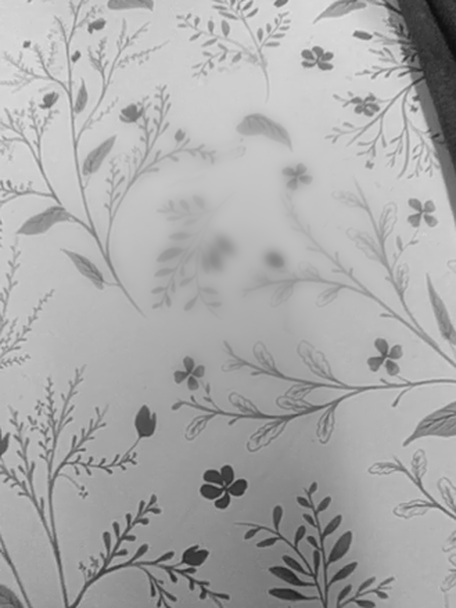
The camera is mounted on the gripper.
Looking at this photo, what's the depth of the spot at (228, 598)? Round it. The spot at (228, 598) sits about 16 cm away.
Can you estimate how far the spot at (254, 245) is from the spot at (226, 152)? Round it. My estimate is 5 cm.
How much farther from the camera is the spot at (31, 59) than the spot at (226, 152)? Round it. The spot at (31, 59) sits 4 cm further back.
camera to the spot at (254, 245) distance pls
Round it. Close to 19 cm.
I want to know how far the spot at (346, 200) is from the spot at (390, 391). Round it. I'd say 8 cm.
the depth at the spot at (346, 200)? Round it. Estimated at 19 cm.
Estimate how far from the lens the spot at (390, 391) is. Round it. It's about 17 cm away.
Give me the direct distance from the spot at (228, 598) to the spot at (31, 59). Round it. 29 cm or so.
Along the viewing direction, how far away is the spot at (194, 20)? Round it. It's roughly 22 cm from the lens.
